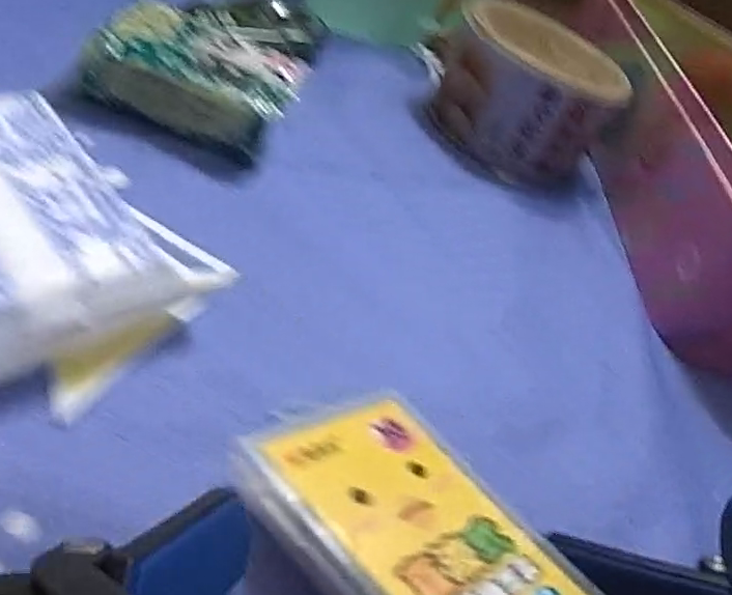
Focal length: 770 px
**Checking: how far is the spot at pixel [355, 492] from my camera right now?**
The estimated depth of the spot at pixel [355, 492] from the camera is 6.3 inches.

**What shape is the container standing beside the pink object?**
It is a short, round cylinder.

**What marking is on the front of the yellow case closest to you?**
A cartoon face with small figures

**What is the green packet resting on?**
A blue cloth surface

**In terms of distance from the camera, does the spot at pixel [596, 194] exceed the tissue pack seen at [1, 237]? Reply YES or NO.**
YES

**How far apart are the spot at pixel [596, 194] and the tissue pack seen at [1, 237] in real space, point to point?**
In the real scene, the spot at pixel [596, 194] and the tissue pack seen at [1, 237] are separated by 10.9 inches, point to point.

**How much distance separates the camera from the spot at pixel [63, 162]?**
From where the picture was taken, the spot at pixel [63, 162] is about 8.2 inches away.

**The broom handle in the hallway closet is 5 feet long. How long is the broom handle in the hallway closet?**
5 feet

